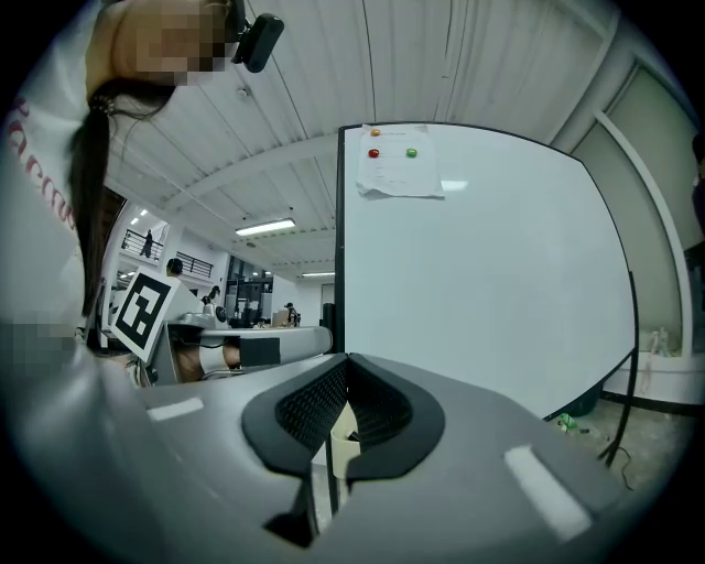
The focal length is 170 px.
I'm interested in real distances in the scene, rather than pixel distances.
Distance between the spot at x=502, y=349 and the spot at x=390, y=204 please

Approx. 365 mm.

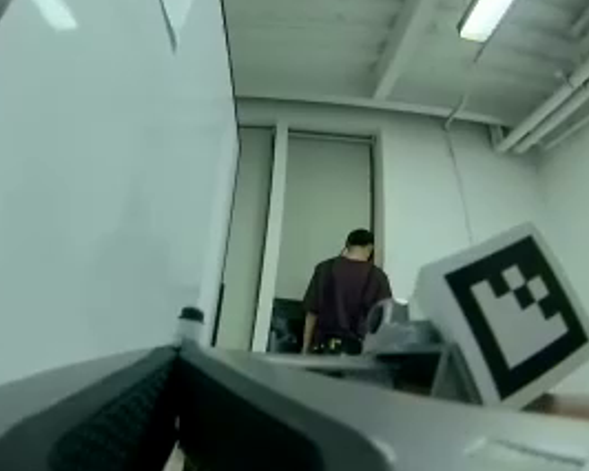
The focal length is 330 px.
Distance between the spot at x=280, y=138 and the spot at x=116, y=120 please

Approx. 2342 mm.

